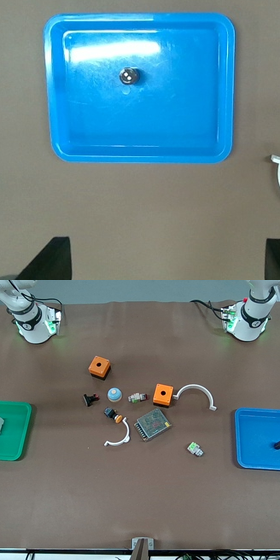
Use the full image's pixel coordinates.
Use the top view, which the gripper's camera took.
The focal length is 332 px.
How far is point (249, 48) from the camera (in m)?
0.59
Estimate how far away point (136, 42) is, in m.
0.59
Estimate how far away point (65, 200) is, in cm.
65.3
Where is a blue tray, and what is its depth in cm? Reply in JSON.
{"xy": [169, 129], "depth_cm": 62.1}
